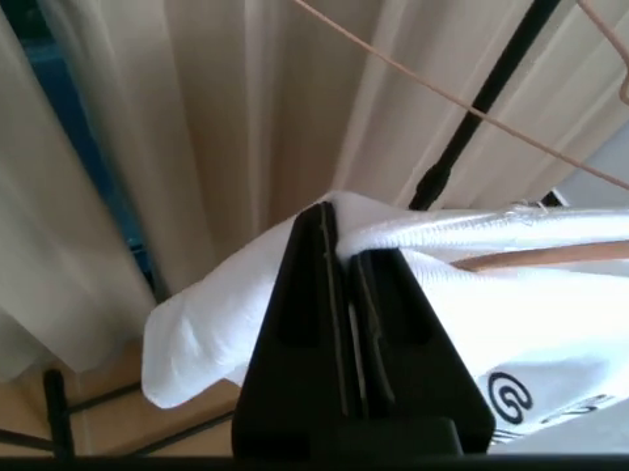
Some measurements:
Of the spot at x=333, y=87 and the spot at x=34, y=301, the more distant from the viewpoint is the spot at x=34, y=301.
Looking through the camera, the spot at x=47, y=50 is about 0.457 m away.
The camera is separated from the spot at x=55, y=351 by 0.994 m.
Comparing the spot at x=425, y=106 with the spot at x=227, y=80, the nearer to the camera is the spot at x=227, y=80.
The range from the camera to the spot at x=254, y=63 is 0.564 m.
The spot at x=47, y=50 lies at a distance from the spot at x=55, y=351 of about 0.794 m.
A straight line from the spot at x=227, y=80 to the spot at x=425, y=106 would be 0.368 m long.
